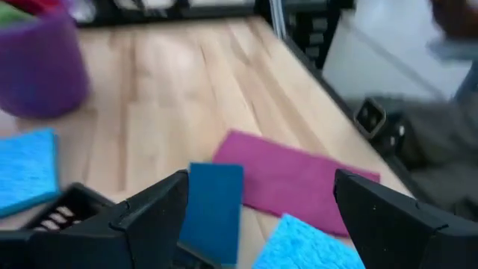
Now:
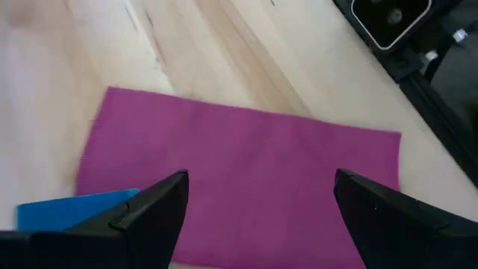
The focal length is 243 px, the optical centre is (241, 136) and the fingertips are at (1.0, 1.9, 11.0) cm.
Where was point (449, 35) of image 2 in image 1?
[397, 131]
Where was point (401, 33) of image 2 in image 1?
[377, 129]
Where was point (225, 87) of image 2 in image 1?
[288, 141]
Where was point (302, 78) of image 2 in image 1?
[328, 143]
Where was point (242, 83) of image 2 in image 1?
[297, 140]
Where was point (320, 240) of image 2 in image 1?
[335, 214]
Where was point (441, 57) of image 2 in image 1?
[400, 144]
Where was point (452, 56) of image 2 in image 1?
[405, 145]
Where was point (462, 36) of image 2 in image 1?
[403, 131]
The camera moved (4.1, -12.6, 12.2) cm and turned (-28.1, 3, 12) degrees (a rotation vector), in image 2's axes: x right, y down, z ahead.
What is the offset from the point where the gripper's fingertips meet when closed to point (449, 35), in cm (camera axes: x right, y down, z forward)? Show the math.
Match in image 1: (397, 131)
Lens distortion: small
Corrected for the turn = (397, 131) rotated by (28.1, -3, -12) degrees = (387, -36)
Shift in y = -36 - 35 = -71 px
Pixels from centre = -36 - 136 = -172 px
Depth = (focal length * move down - pixels from centre * move ahead) / shift = (243 * (-12.6) - (-172) * 12.2) / (-71) = (-3061.8 - (-2098.4)) / (-71) = -963.4 / (-71) = 13.6 cm
Right of the camera: about 11.9 cm
Down from the camera: about -5.7 cm
Offset = (right, down, depth) - fingertips = (11.9, -5.7, 13.6) - (1.0, 1.9, 11.0) = (10.9, -7.6, 2.6) cm
Would closing now pinch that exact spot? no
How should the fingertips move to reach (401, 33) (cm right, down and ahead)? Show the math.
Match in image 1: (377, 129)
Lens distortion: small
Corrected for the turn = (377, 129) rotated by (28.1, -3, -12) degrees = (365, -34)
Shift in y = -34 - 33 = -67 px
Pixels from centre = -34 - 136 = -170 px
Depth = (focal length * move down - pixels from centre * move ahead) / shift = (243 * (-12.6) - (-170) * 12.2) / (-67) = (-3061.8 - (-2074)) / (-67) = -987.8 / (-67) = 14.7 cm
Right of the camera: about 9.8 cm
Down from the camera: about -6.4 cm
Offset = (right, down, depth) - fingertips = (9.8, -6.4, 14.7) - (1.0, 1.9, 11.0) = (8.8, -8.3, 3.7) cm
Would closing now pinch that exact spot? no
